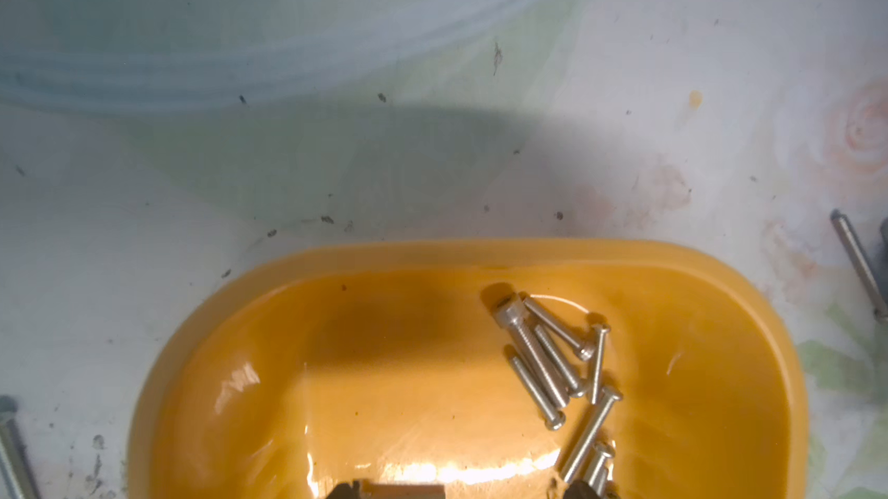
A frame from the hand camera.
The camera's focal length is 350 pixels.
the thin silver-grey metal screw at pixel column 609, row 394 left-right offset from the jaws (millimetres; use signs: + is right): +63
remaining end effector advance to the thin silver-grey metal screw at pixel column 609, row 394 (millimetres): 51
